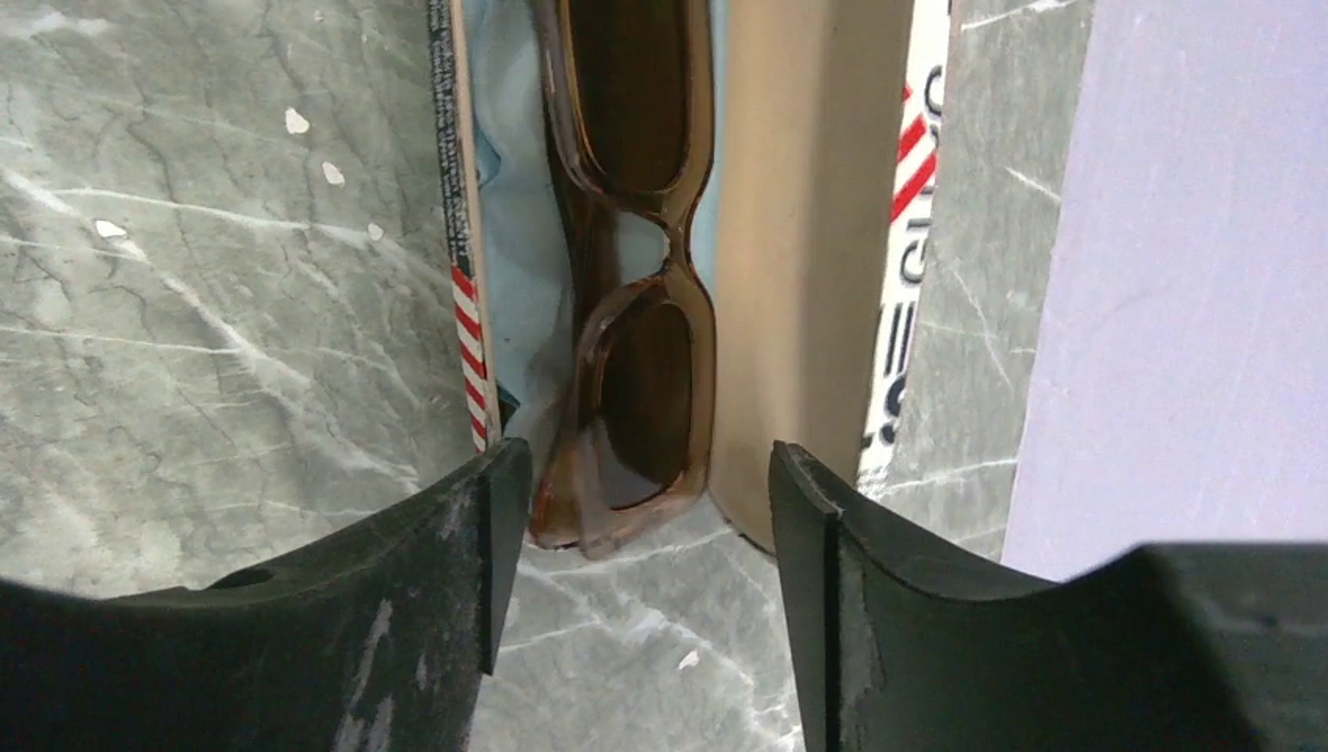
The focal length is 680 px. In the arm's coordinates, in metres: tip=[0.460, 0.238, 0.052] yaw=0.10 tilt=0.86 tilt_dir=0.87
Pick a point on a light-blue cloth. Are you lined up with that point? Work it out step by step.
Light-blue cloth: pixel (523, 246)
Going straight down, the gripper lands at: (617, 440)
Gap right in the picture ~ -0.017 m
Gap up in the picture ~ 0.045 m
Picture right, in the arm's axes = (cos(yaw), sin(yaw)) = (cos(0.10), sin(0.10)) = (0.995, 0.100)
Picture up, in the arm's axes = (-sin(yaw), cos(yaw)) = (-0.100, 0.995)
Move = gap right * picture right + gap up * picture up = -0.017 * (0.995, 0.100) + 0.045 * (-0.100, 0.995) = (-0.021, 0.043) m
New position = tip + move = (0.460, 0.238) + (-0.021, 0.043) = (0.439, 0.281) m
Distance to move = sqrt((-0.021)**2 + 0.043**2) = 0.048 m
Lined up (within 0.02 m)? 0.048 >= 0.02, so no
